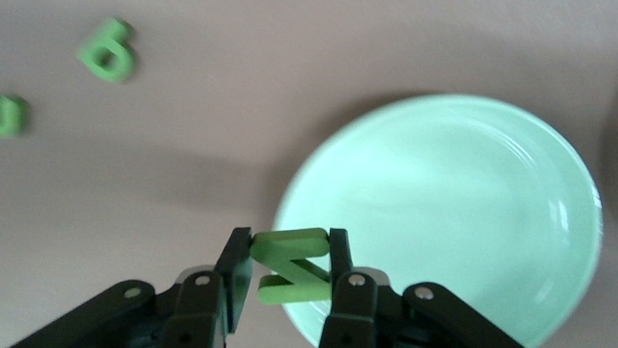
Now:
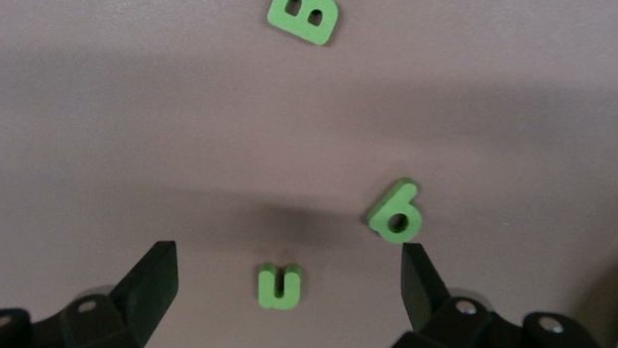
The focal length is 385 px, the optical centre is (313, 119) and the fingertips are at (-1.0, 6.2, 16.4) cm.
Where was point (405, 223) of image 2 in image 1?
[114, 61]
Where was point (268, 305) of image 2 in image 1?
out of view
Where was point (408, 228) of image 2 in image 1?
[117, 67]
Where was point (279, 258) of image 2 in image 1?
[1, 86]
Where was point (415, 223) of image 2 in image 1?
[124, 63]
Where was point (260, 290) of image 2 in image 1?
out of view
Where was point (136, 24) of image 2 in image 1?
out of view
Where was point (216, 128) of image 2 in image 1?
out of view
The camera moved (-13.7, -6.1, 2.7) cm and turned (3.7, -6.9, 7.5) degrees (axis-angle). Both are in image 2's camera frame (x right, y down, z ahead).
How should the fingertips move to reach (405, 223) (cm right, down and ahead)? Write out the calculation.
Same point in image 1: (114, 61)
Lens distortion: small
Corrected for the turn = (114, 61) rotated by (-3.7, 6.9, -7.5) degrees = (166, 110)
Shift in x = 166 - 405 = -239 px
Pixels from centre = 166 - 313 = -147 px
Depth = (focal length · move right - pixels from centre · move ahead) / shift = (385 · (-13.7) - (-147) · 2.7) / (-239) = (-5274.5 - (-396.9)) / (-239) = -4877.6 / (-239) = 20.4 cm
Right of the camera = (x - centre x) · depth / focal length = (405 - 313) · 20.4 / 385 = 4.9 cm
Down from the camera = (y - centre y) · depth / focal length = (223 - 119) · 20.4 / 385 = 5.5 cm
From the fingertips = (right, down, depth) - fingertips = (4.9, 5.5, 20.4) - (-1.0, 6.2, 16.4) = (5.9, -0.7, 4.0) cm
Between the fingers? no
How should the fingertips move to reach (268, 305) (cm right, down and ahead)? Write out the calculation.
Same point in image 1: out of view, so can't triangulate
Depth by eye ≈ 21.6 cm
Right of the camera = (x - centre x) · depth / focal length = (268 - 313) · 21.6 / 385 = -2.5 cm
Down from the camera = (y - centre y) · depth / focal length = (305 - 119) · 21.6 / 385 = 10.4 cm
From the fingertips = (right, down, depth) - fingertips = (-2.5, 10.4, 21.6) - (-1.0, 6.2, 16.4) = (-1.5, 4.2, 5.2) cm
Between the fingers? no
